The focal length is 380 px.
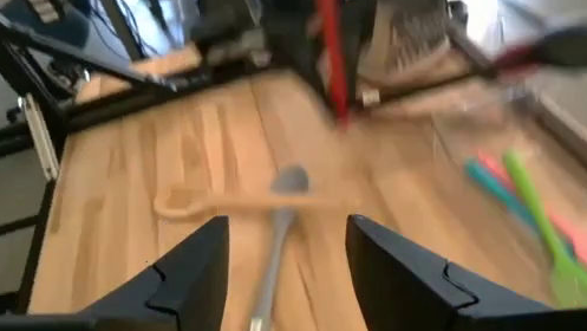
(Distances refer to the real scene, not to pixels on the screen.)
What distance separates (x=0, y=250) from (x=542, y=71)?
2023 mm

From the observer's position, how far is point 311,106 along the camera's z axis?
0.646 m

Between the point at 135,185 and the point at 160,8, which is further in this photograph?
the point at 160,8

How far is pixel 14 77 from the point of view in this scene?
60.3 centimetres

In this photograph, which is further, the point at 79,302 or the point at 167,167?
the point at 167,167

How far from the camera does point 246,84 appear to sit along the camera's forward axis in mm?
721

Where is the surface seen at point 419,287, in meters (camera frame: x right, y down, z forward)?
(0.023, 0.022, 0.072)

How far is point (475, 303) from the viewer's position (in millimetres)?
64

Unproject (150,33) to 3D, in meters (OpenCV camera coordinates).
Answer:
(-0.990, -0.910, 2.579)

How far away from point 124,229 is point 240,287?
207 mm

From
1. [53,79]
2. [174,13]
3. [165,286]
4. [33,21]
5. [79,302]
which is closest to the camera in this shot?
[165,286]

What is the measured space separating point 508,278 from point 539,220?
7.5cm

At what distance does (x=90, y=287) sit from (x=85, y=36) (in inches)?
63.59

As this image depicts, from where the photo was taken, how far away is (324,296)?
17.03 inches

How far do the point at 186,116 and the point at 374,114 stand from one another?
0.331 metres

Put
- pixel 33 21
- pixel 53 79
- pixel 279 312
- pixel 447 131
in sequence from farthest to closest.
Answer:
pixel 33 21 → pixel 53 79 → pixel 447 131 → pixel 279 312

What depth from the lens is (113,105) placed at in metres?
0.724

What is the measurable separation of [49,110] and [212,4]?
14.16 inches

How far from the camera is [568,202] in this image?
1.512ft

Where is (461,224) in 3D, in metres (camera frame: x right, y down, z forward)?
(0.194, 0.068, 0.466)

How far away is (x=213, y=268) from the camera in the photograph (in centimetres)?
7.7

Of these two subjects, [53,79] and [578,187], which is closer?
[578,187]

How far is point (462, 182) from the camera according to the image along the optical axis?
19.80 inches
